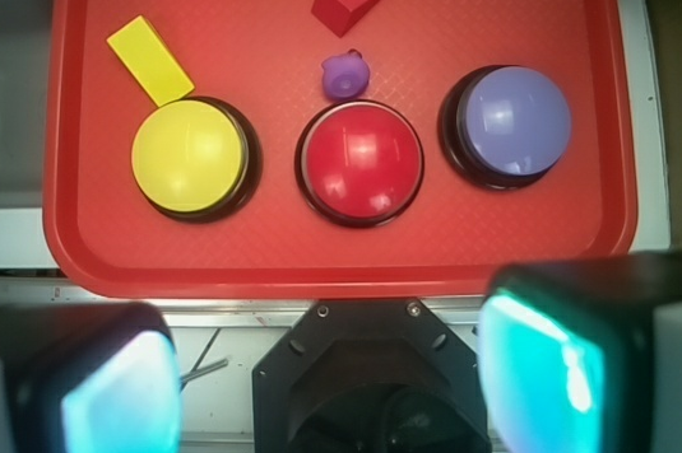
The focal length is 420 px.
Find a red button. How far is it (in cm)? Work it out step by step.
Position in the image: (360, 163)
Endpoints: (328, 110), (393, 217)
Size in the image = √((393 − 328)² + (217 − 110)²) = 125 px
Physical size ≈ 7.9 cm
Depth = focal length × physical size ÷ size in the image = 420 × 7.9 ÷ 125 = 26.5 cm
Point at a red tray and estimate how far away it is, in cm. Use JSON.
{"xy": [86, 237], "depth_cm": 28.7}
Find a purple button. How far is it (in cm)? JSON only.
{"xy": [509, 125], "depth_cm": 26.4}
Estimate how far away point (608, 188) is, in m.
0.292
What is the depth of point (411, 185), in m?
0.268
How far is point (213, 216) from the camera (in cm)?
27.7
